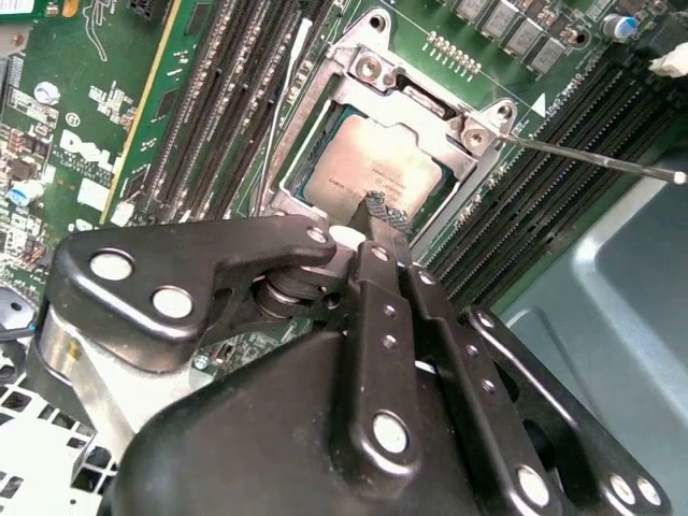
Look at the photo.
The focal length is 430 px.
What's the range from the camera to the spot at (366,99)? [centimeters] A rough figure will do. 15 cm or so.
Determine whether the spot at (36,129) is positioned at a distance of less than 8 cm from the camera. no
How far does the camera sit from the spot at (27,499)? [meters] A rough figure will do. The camera is 0.20 m from the spot at (27,499).
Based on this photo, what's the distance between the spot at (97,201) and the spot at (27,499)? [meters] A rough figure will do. approx 0.15 m
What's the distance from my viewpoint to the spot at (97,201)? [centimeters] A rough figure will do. Around 18 cm.
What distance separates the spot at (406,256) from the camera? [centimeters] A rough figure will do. 13 cm from the camera.
